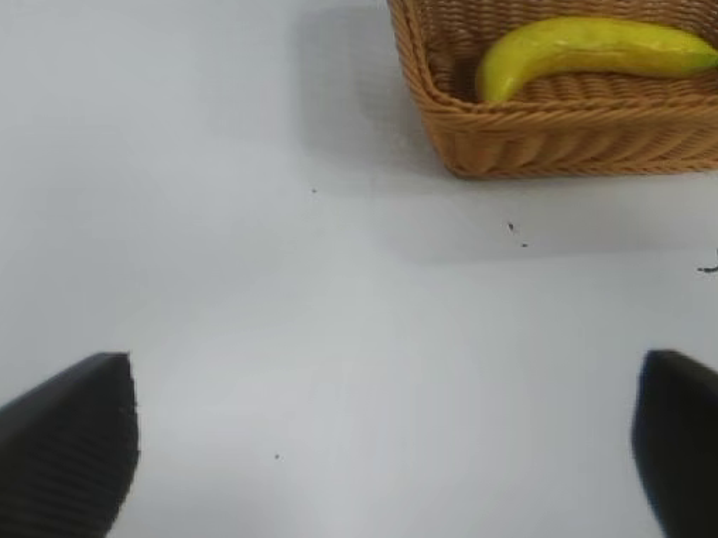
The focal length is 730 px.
Depth reading at point 680,242 in cm? Roughly is fine. Leave out the unit.
Answer: 38
Of point 509,291 and point 314,137, which sits deeper in the scene?
Answer: point 314,137
Depth estimate for point 173,34, please. I need it in cm. Roughly is fine. Leave out the unit.
Answer: 46
Let me check the distance from point 7,28 to point 314,137. I need it in cm. Roughly is fine. Leave out the unit.
Answer: 21
30cm — is point 574,85 closer than that to the camera? Answer yes or no.
Answer: No.
how far point 574,85 from point 173,34
I need it in cm. Roughly is fine. Leave out the unit.
Answer: 25
How far away from the viewer does point 7,28 sit in cm? Roughly is fine. Leave out the unit.
Answer: 46
How far does the camera sit from point 426,75 in cm? Roughly is fine. Leave out the unit.
Answer: 34
